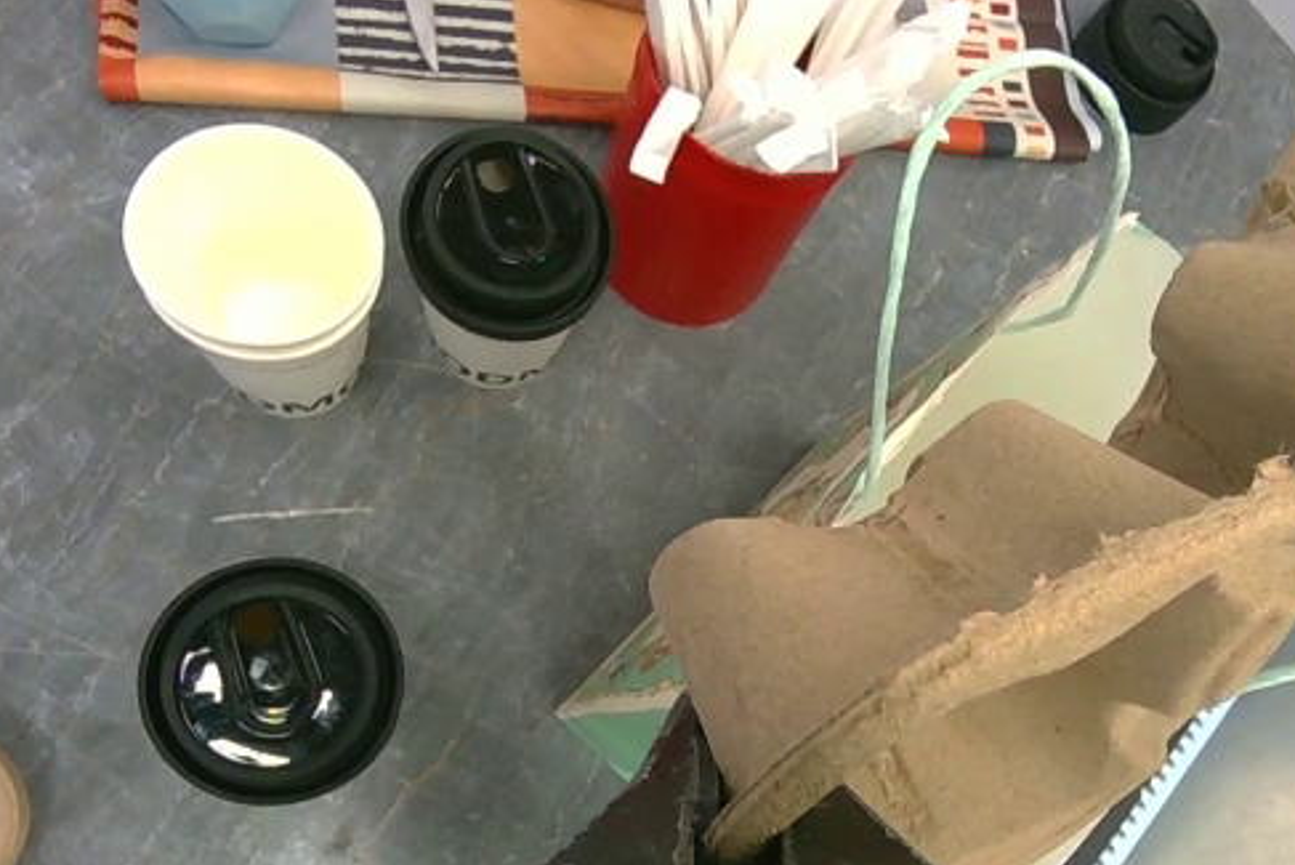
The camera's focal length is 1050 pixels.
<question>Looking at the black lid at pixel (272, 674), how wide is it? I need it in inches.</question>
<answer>It's about 3.5 in across.</answer>
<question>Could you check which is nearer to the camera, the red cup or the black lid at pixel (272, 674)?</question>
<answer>The closer one is the black lid.</answer>
